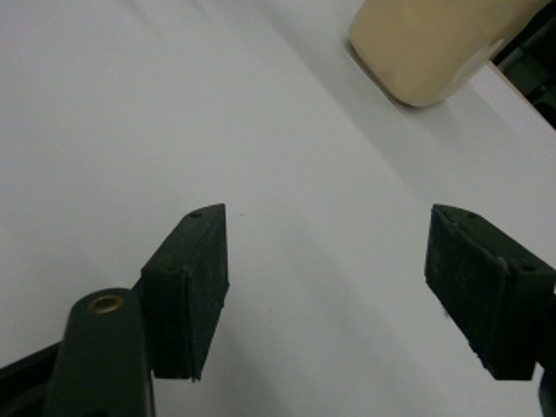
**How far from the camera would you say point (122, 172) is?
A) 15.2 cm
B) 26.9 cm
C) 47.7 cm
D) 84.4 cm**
A

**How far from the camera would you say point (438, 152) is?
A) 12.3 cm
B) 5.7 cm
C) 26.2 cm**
C

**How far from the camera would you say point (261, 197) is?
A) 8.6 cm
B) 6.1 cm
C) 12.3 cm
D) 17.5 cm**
D

